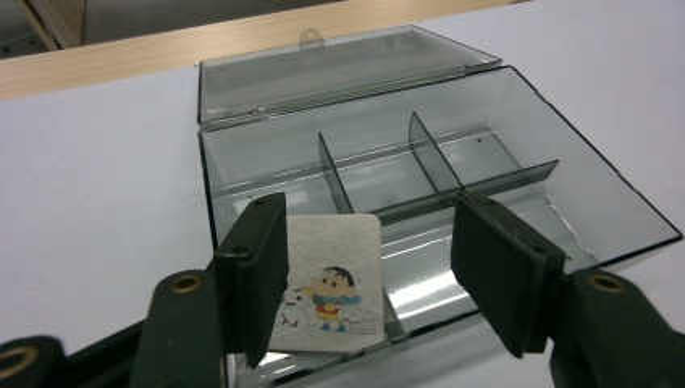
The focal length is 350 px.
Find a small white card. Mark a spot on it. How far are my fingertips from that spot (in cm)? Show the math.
Where the fingertips would meet: at (372, 217), depth ≈ 11.4 cm
Small white card: at (328, 317), depth ≈ 14.5 cm
Forward = object depth − fingertip depth = 14.5 − 11.4 = 3.1 cm
Right of the fingertips ≈ -1.5 cm
Down from the fingertips ≈ 4.4 cm
Distance = √(forward² + right² + down²) = √(3.1² + (-1.5)² + 4.4²) = 5.6 cm
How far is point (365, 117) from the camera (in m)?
0.209
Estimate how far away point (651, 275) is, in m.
0.182
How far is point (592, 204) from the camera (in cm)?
17.6
